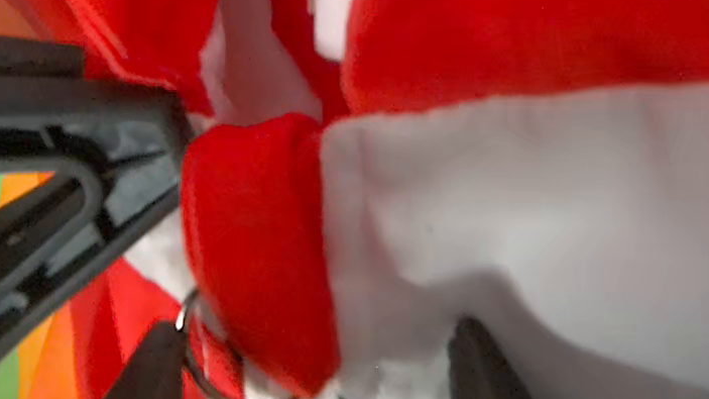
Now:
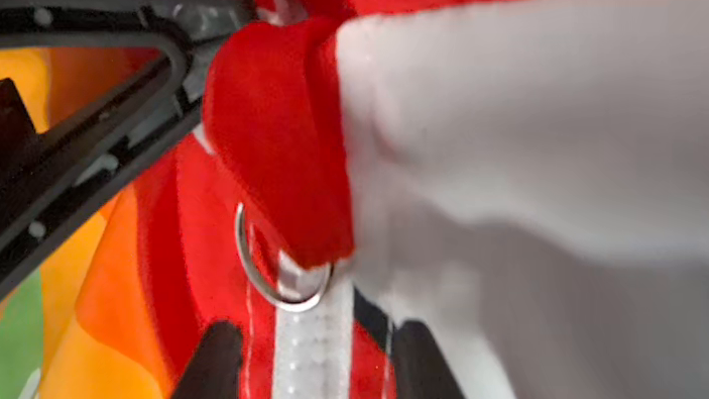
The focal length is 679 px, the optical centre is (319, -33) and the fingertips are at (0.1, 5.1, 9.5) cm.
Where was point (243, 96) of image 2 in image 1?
[213, 197]
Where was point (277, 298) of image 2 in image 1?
out of view
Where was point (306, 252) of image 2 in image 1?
[280, 369]
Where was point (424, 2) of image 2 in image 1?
[433, 97]
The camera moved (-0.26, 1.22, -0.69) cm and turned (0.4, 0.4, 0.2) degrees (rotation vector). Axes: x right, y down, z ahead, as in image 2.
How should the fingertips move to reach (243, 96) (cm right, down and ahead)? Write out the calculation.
In image 1: (213, 197)
Lens distortion: small
With the camera's turn undone = (213, 197) rotated by (-0.4, -0.4, -0.2) degrees = (209, 203)
Parallax in y = 203 - 96 = 107 px
Pixels from centre = 203 - (-33) = 236 px
Depth = (focal length × move down - pixels from centre × move ahead) / parallax = (679 × 1.22 - 236 × (-0.69)) / 107 = (828.38 - (-162.84)) / 107 = 991.22 / 107 = 9.3 cm
Right of the camera ≈ -1.0 cm
Down from the camera ≈ 1.6 cm
Offset = (right, down, depth) - fingertips = (-1.0, 1.6, 9.3) - (0.1, 5.1, 9.5) = (-1.1, -3.5, -0.2) cm
Between the fingers? no
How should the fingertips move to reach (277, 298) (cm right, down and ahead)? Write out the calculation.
In image 1: out of view, so can't triangulate
Estimated depth ≈ 9.8 cm
Right of the camera ≈ -0.6 cm
Down from the camera ≈ 4.5 cm
Offset = (right, down, depth) - fingertips = (-0.6, 4.5, 9.8) - (0.1, 5.1, 9.5) = (-0.7, -0.6, 0.3) cm
Between the fingers? maybe
